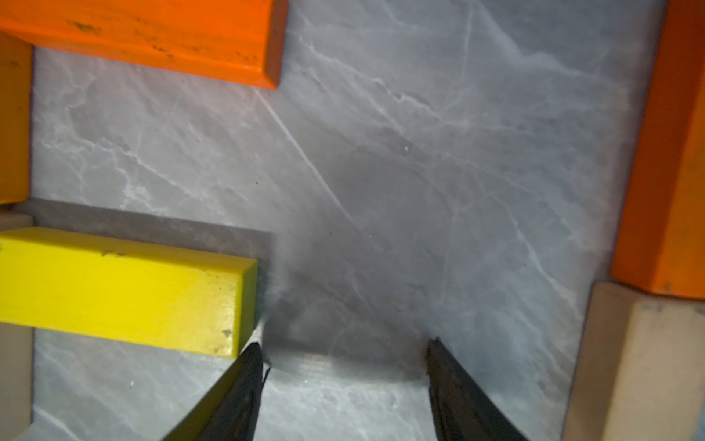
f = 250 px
Q1. State the distance between the gripper fingertips and the yellow plank. Use millimetres. No need to be exact.
A1. 84 millimeters

